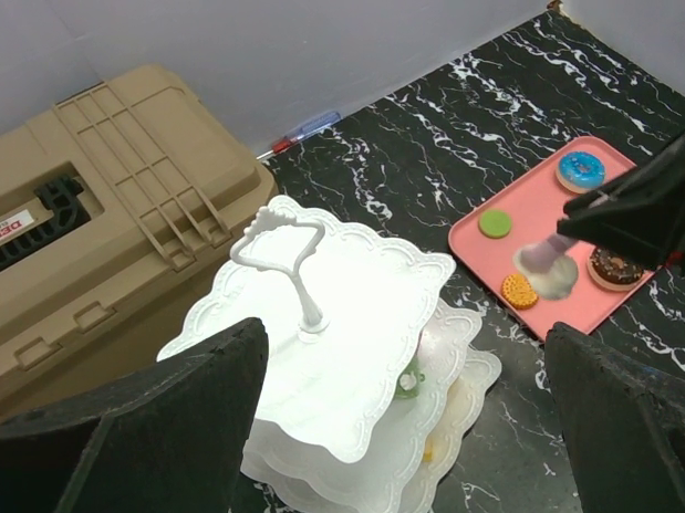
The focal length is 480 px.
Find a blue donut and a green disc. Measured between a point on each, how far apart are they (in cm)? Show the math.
Blue donut: at (582, 169), depth: about 67.9 cm
Green disc: at (495, 222), depth: about 65.3 cm
Difference in the image plane: about 15.1 cm
Depth difference = 67.9 - 65.3 = 2.6 cm
Distance = sqrt(difference in the image plane^2 + depth difference^2) = sqrt(15.1^2 + 2.6^2) = 15.3 cm
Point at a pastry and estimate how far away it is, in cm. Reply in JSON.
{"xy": [549, 261], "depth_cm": 43.7}
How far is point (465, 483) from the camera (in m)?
0.502
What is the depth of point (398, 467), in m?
0.379
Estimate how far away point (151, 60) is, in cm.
55.2
